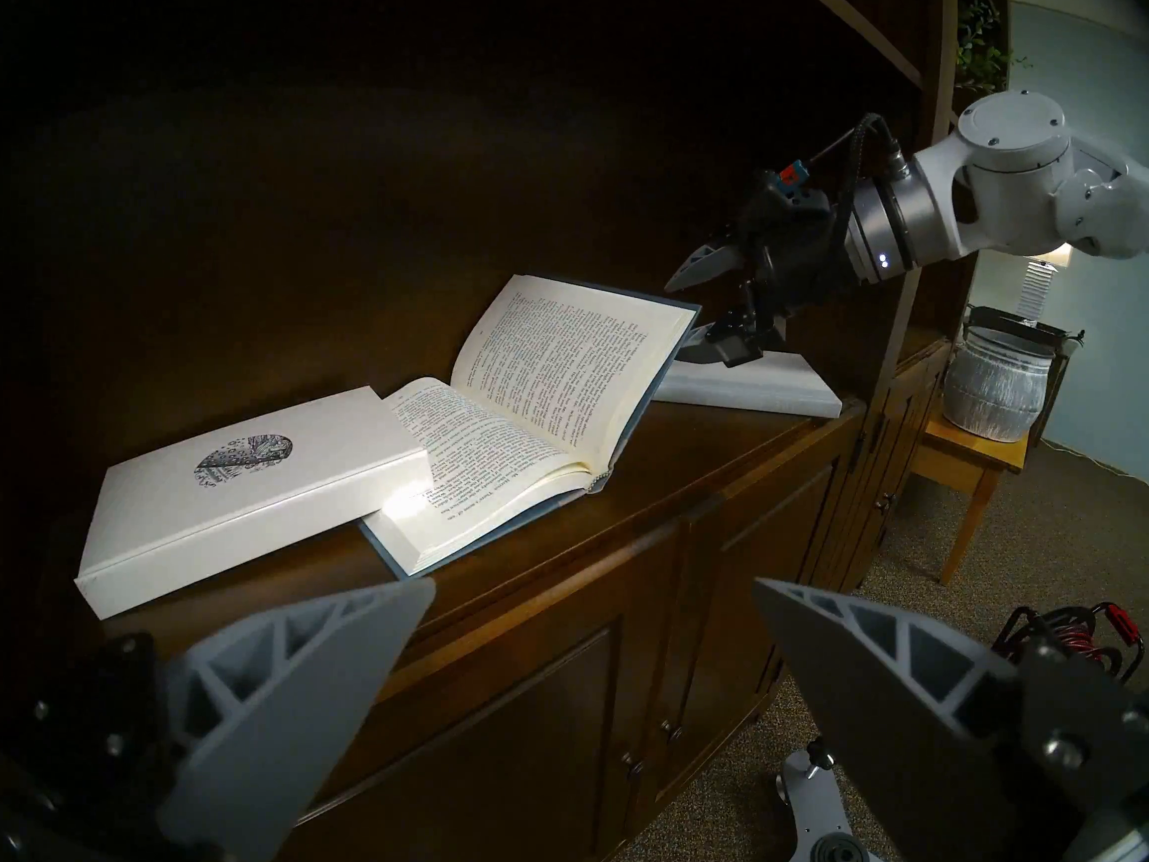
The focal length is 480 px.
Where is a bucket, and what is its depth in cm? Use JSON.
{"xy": [996, 379], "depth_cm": 116.9}
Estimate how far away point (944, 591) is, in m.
1.358
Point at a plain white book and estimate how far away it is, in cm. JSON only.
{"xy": [209, 502], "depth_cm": 28.5}
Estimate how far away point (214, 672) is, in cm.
6.5
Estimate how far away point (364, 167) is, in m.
0.392
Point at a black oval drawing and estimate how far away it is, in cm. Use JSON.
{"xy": [245, 455], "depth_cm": 33.7}
